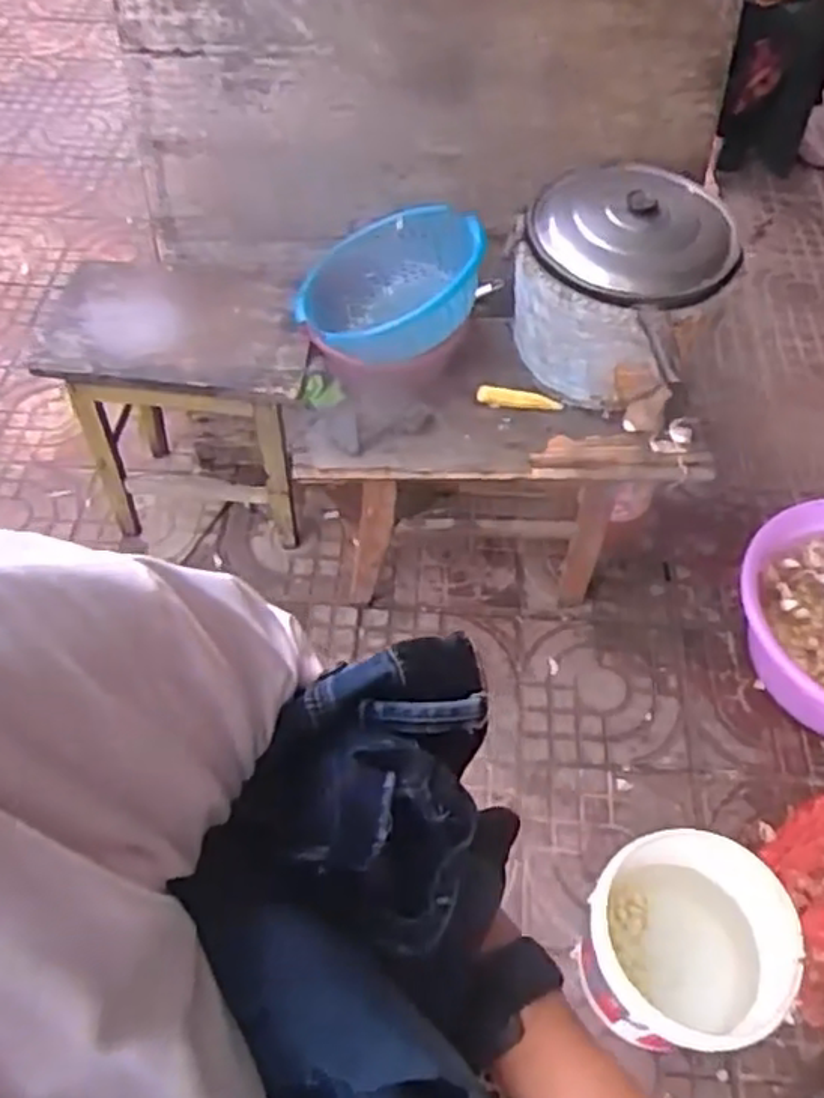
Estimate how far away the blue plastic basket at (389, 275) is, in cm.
143.4
